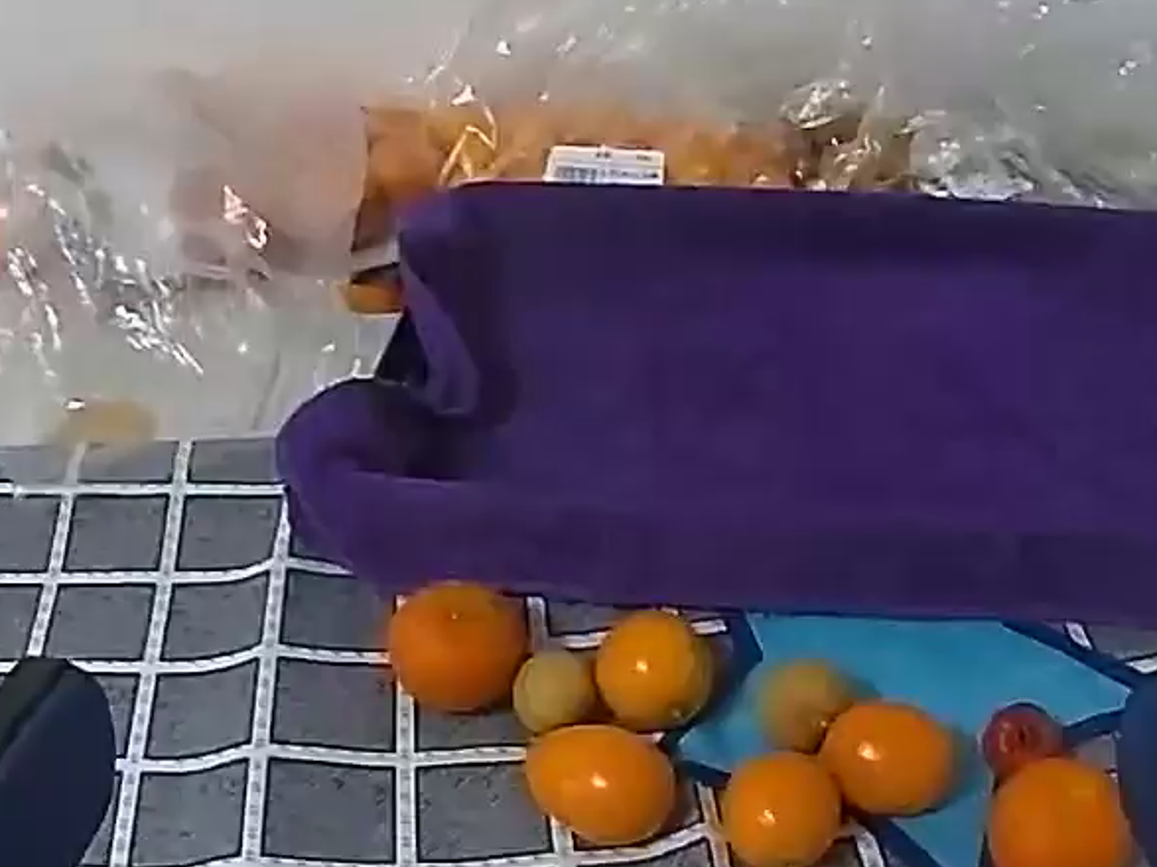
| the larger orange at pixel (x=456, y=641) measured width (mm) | 40 |
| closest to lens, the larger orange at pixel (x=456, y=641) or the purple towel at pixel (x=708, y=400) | larger orange |
